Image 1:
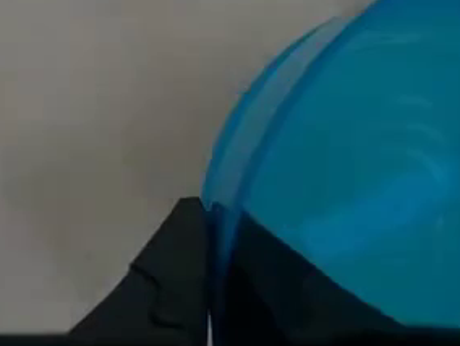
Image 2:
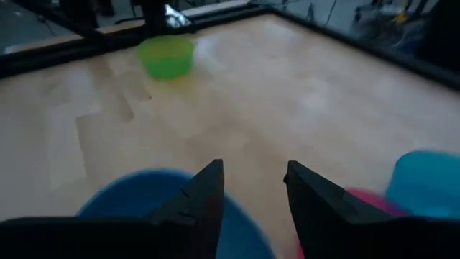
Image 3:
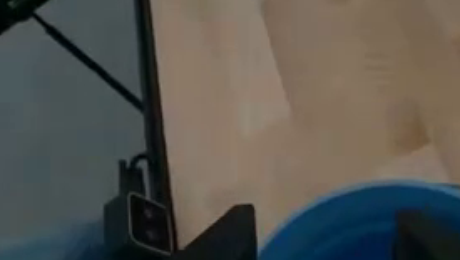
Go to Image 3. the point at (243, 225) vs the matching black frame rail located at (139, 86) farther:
The matching black frame rail located at (139, 86).
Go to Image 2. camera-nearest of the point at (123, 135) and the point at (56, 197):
The point at (56, 197).
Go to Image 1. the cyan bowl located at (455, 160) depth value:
14.0 cm.
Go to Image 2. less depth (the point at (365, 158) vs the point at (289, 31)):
The point at (365, 158).
